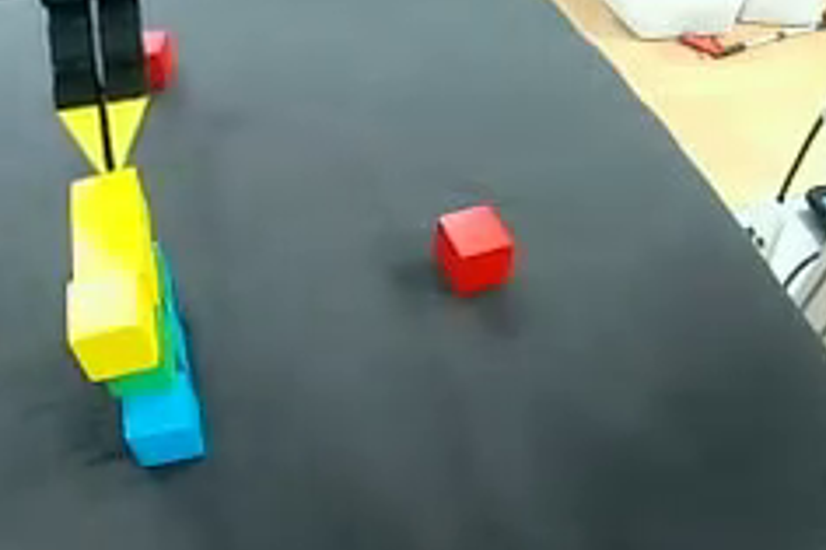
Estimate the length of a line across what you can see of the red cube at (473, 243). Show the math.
Actual size: about 4.3 cm
Edges: (462, 210), (488, 289)
Size in pixels = sqrt((488 - 462)^2 + (289 - 210)^2) = 83 px
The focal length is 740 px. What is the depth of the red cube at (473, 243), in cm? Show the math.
Distance = focal length * actual size / size in pixels = 740 * 4.3 / 83 = 38.3 cm
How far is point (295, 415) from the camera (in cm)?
34.9
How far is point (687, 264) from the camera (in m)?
0.390
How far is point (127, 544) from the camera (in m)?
0.315
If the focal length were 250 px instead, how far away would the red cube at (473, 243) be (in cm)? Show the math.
Distance = focal length * actual size / size in pixels = 250 * 4.3 / 83 = 13.0 cm
